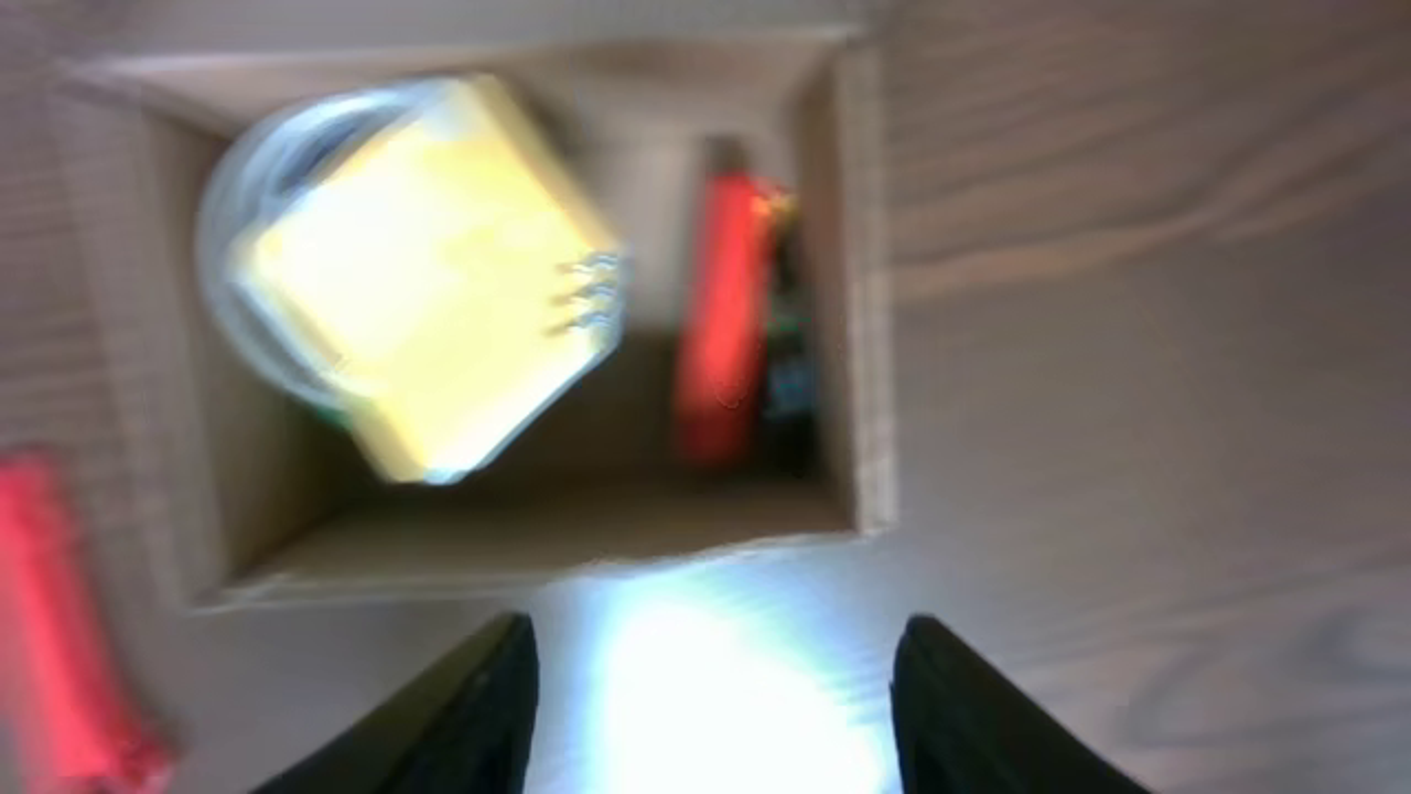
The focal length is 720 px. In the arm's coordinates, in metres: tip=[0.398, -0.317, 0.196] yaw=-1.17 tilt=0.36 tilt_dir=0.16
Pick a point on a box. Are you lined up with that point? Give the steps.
Box: pixel (649, 78)
Spot straight below the gripper: (662, 430)
Error right in the image ~ -0.007 m
Error up in the image ~ 0.117 m
Image right, in the arm's axes = (cos(yaw), sin(yaw)) = (cos(-1.17), sin(-1.17)) = (0.390, -0.921)
Image up, in the arm's axes = (-sin(yaw), cos(yaw)) = (0.921, 0.390)
Move = error right * image right + error up * image up = -0.007 * (0.390, -0.921) + 0.117 * (0.921, 0.390) = (0.105, 0.052) m
New position = tip + move = (0.398, -0.317) + (0.105, 0.052) = (0.503, -0.265) m
Length of the move = sqrt(0.105**2 + 0.052**2) = 0.117 m
Lined up (within 0.02 m)? 0.117 >= 0.02, so no
